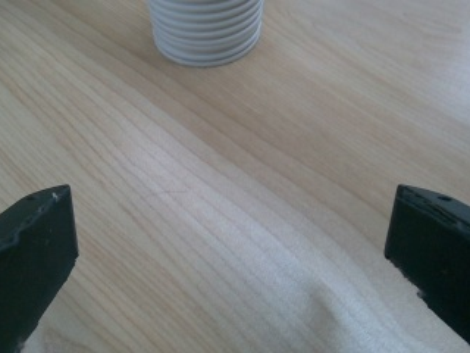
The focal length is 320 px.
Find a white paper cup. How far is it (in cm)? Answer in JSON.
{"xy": [206, 30], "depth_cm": 17.7}
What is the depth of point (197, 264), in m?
0.14
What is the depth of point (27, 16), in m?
0.24
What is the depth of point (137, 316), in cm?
12.8
